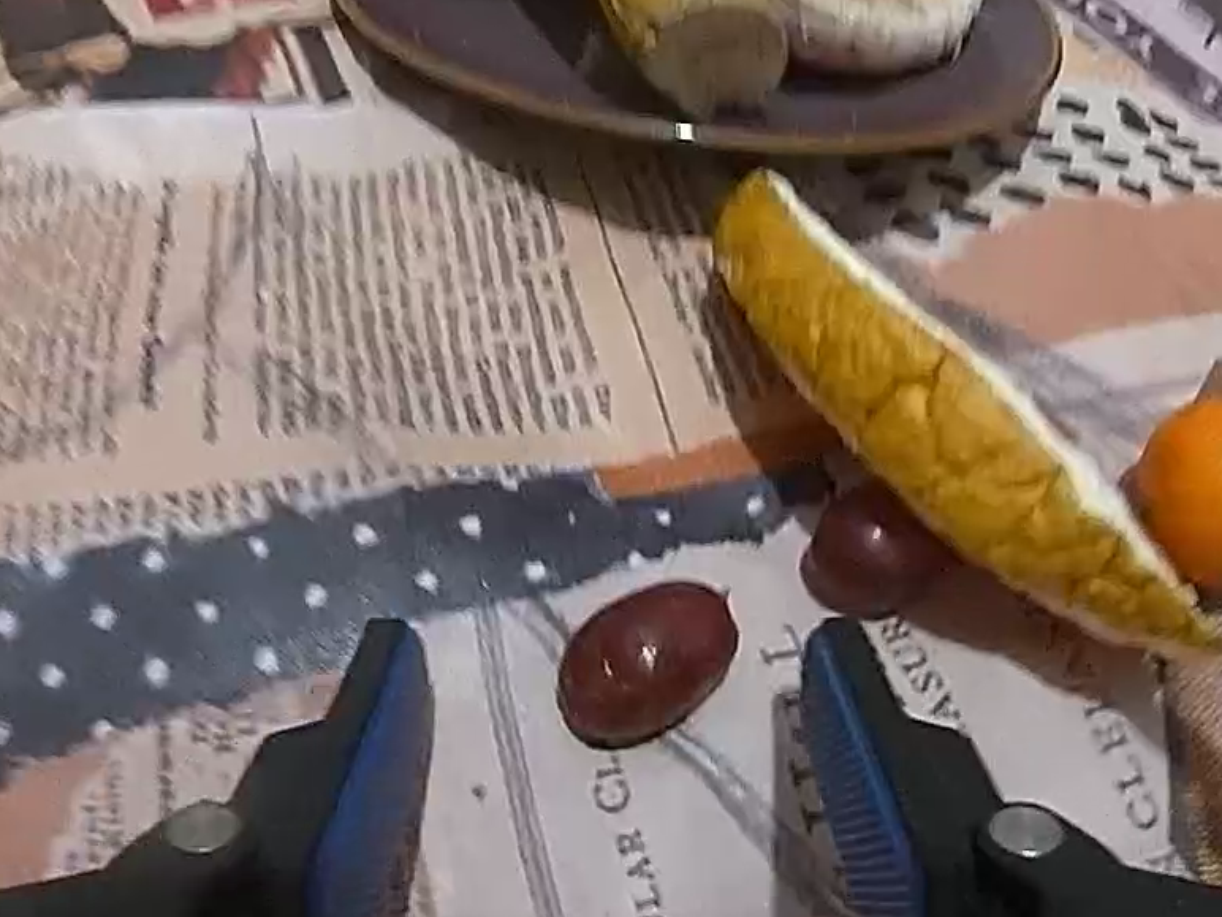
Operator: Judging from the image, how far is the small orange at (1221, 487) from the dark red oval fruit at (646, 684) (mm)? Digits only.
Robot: 101
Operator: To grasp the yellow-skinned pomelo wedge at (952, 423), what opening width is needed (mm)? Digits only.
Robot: 23
